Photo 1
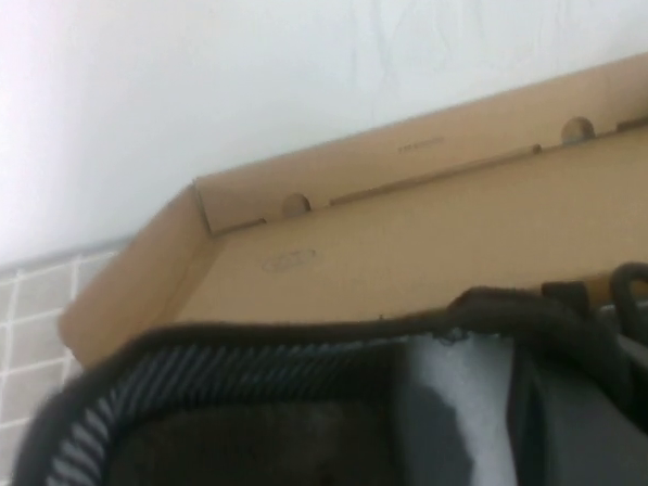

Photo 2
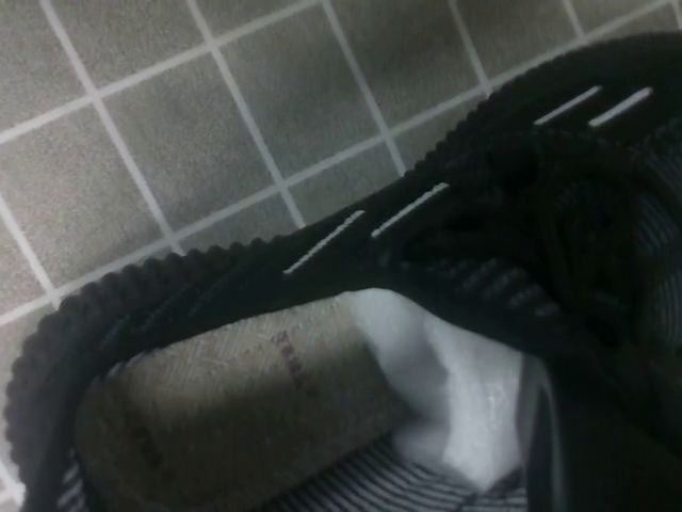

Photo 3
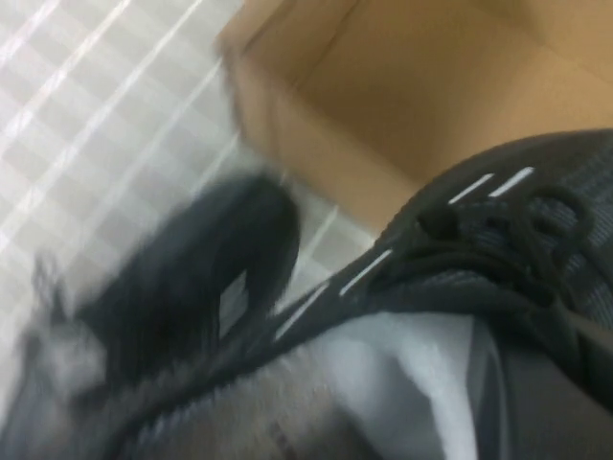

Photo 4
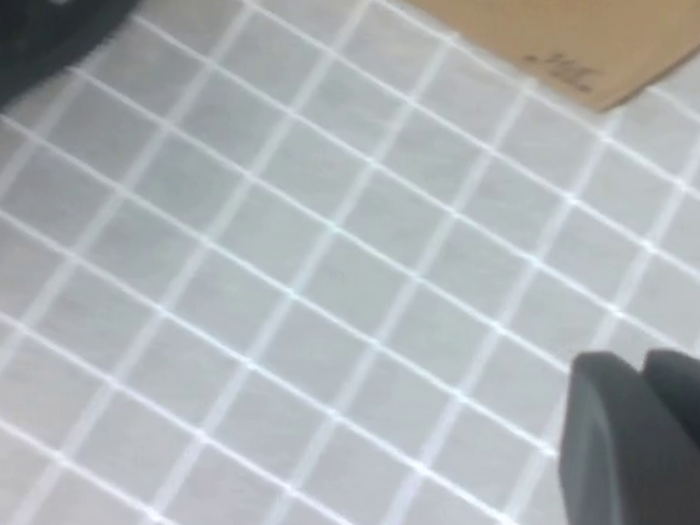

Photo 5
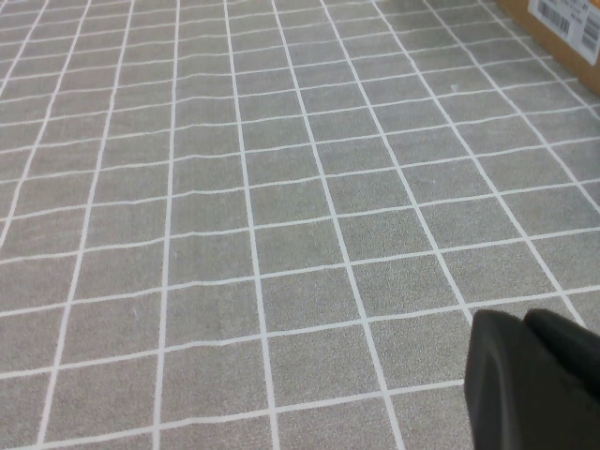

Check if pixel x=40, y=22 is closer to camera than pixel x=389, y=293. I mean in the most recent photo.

No.

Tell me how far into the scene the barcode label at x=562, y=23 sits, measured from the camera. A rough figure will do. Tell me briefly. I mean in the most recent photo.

The camera sees the barcode label at x=562, y=23 at a depth of 49 centimeters.

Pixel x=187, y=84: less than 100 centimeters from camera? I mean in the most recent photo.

Yes.

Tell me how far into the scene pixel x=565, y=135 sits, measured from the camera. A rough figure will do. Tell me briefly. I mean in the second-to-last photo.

Pixel x=565, y=135 sits 46 centimeters from the camera.

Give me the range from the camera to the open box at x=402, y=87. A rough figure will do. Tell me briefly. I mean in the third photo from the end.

Looking through the camera, the open box at x=402, y=87 is about 47 centimeters away.

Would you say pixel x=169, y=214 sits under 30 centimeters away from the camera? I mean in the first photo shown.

No.

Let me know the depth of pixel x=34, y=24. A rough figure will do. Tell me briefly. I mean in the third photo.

From where the picture was taken, pixel x=34, y=24 is about 53 centimeters away.

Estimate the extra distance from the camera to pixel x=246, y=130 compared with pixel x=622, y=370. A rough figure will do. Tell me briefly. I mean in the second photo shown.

From the camera, pixel x=246, y=130 is more distant than pixel x=622, y=370 by 10 centimeters.

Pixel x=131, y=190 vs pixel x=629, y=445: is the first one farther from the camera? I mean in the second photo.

Yes.

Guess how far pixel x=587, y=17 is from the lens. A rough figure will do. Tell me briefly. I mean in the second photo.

Relative to the camera, pixel x=587, y=17 sits at a depth of 23 centimeters.

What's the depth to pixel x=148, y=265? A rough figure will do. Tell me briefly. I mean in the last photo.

Seen from the camera, pixel x=148, y=265 lies at a depth of 36 centimeters.

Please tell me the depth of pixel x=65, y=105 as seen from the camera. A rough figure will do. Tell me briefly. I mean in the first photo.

Seen from the camera, pixel x=65, y=105 lies at a depth of 41 centimeters.

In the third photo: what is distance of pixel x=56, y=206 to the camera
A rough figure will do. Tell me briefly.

Pixel x=56, y=206 is at a depth of 48 centimeters.

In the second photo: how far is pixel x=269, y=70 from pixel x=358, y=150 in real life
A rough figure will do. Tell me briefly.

distance from pixel x=358, y=150 to pixel x=269, y=70 is roughly 4 centimeters

